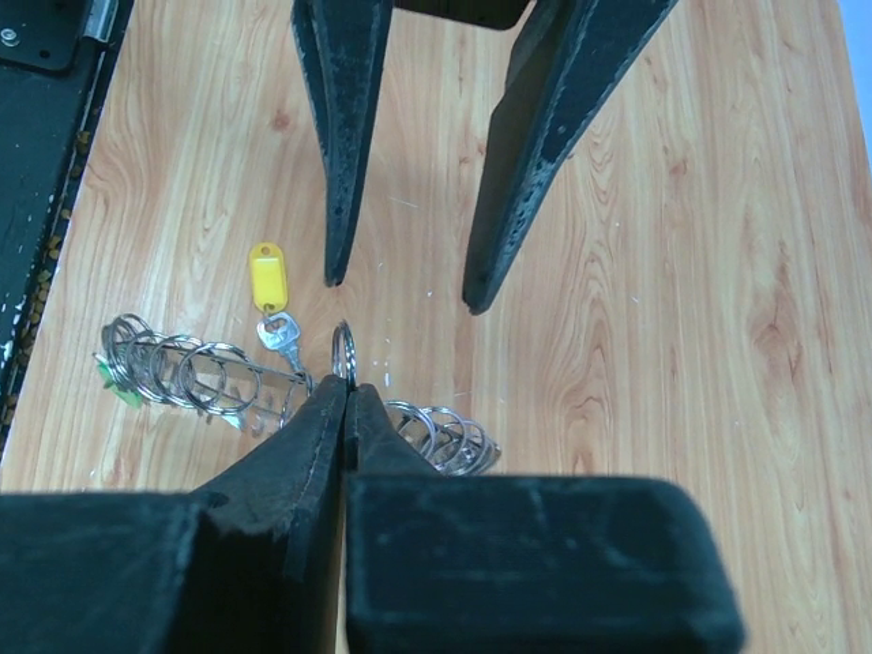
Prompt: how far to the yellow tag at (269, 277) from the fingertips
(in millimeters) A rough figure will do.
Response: Approximately 243 mm.

